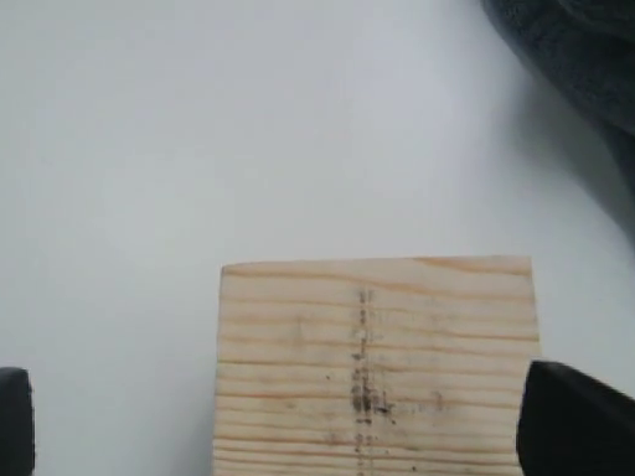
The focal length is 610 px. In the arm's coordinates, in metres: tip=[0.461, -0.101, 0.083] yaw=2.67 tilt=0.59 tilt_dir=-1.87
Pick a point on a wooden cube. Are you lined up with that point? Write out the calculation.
Wooden cube: at (373, 361)
Spot straight below the gripper: (292, 427)
Error right in the picture ~ 0.020 m
Error up in the picture ~ 0.016 m
Picture right, in the arm's axes = (cos(yaw), sin(yaw)) = (cos(2.67), sin(2.67)) = (-0.891, 0.454)
Picture up, in the arm's axes = (-sin(yaw), cos(yaw)) = (-0.454, -0.891)
Move = error right * picture right + error up * picture up = 0.020 * (-0.891, 0.454) + 0.016 * (-0.454, -0.891) = (-0.025, -0.005) m
Goal = tip + move = (0.461, -0.101) + (-0.025, -0.005) = (0.436, -0.106) m
Distance to move = sqrt((-0.025)**2 + (-0.005)**2) = 0.025 m
Lined up (within 0.02 m)? 0.025 >= 0.02, so no
